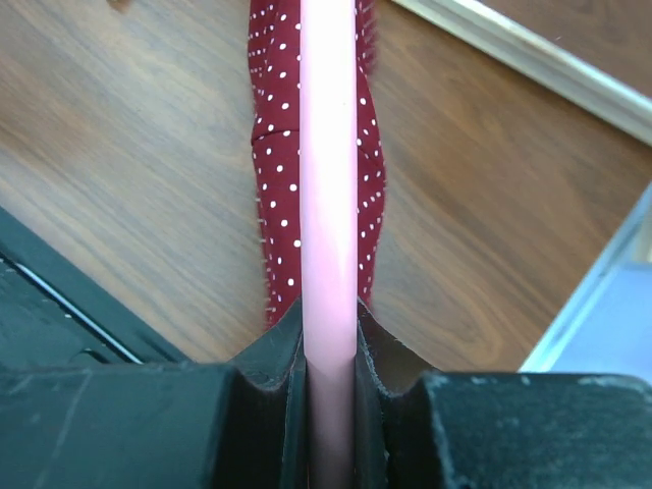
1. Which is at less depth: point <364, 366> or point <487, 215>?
point <364, 366>
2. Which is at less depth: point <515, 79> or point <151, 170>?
point <151, 170>
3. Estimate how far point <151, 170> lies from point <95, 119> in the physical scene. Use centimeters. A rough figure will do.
7 cm
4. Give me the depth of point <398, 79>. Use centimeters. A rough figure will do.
40 cm
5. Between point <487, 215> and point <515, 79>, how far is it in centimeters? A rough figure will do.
15 cm
